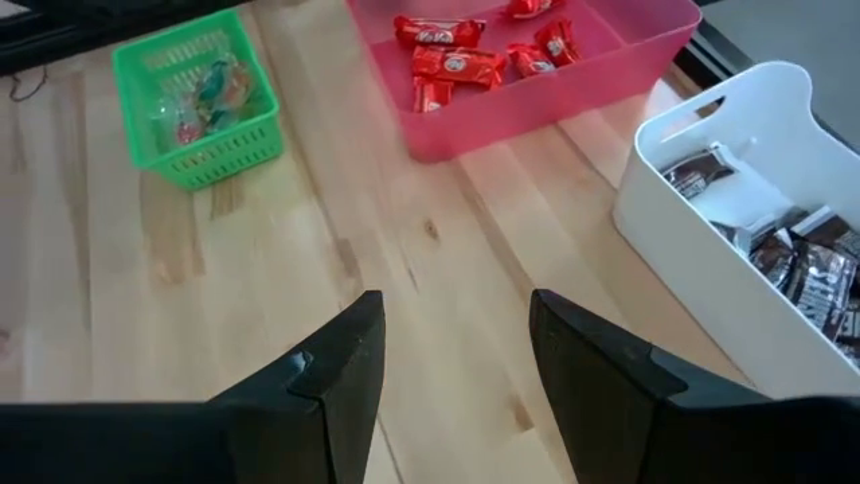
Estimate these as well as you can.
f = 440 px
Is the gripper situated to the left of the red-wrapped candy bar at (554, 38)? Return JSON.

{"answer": true}

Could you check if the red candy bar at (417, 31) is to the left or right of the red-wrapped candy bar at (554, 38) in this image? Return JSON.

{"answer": "left"}

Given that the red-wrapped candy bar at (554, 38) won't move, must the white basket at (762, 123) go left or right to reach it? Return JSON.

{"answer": "left"}

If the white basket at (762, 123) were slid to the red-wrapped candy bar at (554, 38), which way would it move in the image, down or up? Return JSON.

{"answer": "up"}

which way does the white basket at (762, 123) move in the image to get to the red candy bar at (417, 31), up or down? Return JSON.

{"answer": "up"}

